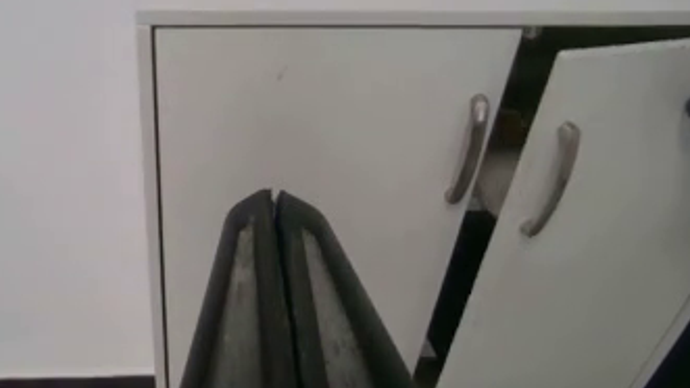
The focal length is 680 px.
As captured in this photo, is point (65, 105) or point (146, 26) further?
point (65, 105)

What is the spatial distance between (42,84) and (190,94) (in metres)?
0.351

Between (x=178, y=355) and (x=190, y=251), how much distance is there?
0.392 feet

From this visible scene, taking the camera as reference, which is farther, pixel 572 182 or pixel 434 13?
pixel 572 182

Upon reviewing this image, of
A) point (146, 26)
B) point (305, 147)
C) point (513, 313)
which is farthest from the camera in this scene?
point (513, 313)

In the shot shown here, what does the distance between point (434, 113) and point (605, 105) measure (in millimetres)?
123

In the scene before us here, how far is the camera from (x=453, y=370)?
69.6 centimetres

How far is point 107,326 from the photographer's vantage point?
3.115 feet

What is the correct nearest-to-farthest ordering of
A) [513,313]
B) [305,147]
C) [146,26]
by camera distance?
[146,26]
[305,147]
[513,313]

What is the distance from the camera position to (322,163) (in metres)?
0.509

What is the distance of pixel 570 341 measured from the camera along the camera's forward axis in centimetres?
70.3

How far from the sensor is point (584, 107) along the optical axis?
1.730ft

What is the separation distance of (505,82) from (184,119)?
0.744 feet

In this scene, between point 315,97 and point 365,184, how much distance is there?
0.091 metres

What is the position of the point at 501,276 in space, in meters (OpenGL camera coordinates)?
(0.133, -0.073, -0.626)

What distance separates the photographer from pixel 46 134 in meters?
0.744

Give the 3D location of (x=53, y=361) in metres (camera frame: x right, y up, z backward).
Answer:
(-0.443, -0.255, -0.966)

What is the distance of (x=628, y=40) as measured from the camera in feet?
1.733

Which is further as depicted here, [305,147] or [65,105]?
[65,105]

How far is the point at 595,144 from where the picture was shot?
0.553 meters

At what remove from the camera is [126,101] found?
2.441 ft

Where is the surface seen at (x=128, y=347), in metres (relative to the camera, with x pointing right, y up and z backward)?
(-0.327, -0.232, -0.983)

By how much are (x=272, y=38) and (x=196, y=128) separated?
7.9cm
